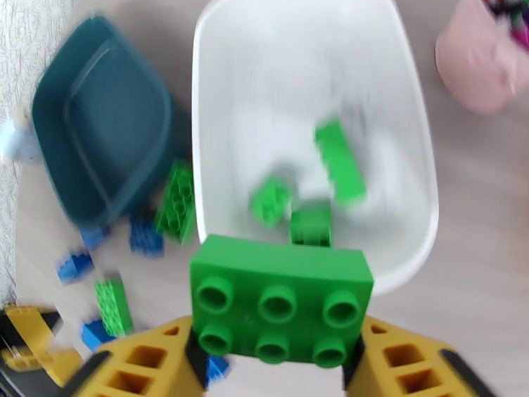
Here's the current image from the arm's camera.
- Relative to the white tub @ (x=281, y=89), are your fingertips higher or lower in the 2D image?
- The fingertips are lower in the 2D image.
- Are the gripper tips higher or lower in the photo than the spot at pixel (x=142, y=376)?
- In the photo, the gripper tips appear higher than the spot at pixel (x=142, y=376).
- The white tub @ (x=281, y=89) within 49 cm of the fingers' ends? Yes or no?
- yes
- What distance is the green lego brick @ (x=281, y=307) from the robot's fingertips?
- That's about 27 mm.
